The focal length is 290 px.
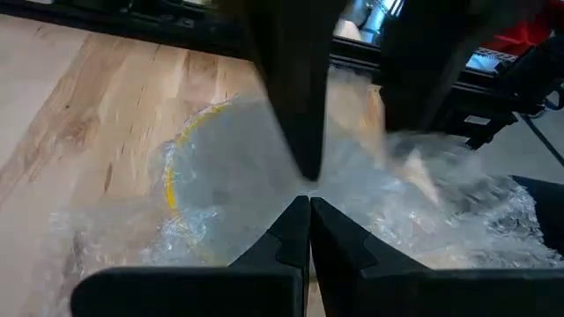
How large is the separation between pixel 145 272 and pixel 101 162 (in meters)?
0.21

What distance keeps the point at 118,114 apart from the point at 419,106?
0.23 m

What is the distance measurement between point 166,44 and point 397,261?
327 mm

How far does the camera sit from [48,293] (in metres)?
0.15

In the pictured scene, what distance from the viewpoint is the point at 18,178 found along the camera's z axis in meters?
0.18

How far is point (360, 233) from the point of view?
2.92 inches

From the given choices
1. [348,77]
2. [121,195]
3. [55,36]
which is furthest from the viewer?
[348,77]

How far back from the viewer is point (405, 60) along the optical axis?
0.14 meters

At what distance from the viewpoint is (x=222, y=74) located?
1.005 feet

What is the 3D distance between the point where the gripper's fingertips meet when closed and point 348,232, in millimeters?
35

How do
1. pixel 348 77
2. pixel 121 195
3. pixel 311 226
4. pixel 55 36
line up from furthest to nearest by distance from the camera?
pixel 348 77 > pixel 55 36 > pixel 121 195 > pixel 311 226

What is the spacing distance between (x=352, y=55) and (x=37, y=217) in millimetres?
362

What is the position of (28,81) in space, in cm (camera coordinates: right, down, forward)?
(-21.0, -6.5, 23.2)

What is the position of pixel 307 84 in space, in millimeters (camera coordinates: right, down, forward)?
(9, -28, 104)

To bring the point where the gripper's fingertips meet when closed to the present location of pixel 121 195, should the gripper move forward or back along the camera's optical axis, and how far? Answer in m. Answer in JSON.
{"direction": "forward", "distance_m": 0.087}

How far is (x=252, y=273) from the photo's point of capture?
0.03 meters

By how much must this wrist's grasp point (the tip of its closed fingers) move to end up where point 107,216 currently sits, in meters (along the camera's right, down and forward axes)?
(-0.126, 0.017, 0.076)

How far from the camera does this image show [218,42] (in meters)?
0.32

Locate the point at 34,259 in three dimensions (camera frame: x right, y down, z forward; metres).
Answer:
(-0.141, 0.056, 0.160)

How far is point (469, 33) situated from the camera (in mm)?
118

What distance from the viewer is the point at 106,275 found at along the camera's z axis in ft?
0.11

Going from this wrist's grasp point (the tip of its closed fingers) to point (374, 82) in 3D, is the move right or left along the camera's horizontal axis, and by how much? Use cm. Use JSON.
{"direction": "right", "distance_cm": 10.9}

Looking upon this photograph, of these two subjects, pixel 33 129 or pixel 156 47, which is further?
pixel 156 47

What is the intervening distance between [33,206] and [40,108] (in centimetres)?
8.8

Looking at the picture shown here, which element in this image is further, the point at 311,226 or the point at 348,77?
the point at 348,77

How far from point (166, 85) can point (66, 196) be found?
13.2 cm

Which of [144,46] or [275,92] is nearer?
[275,92]
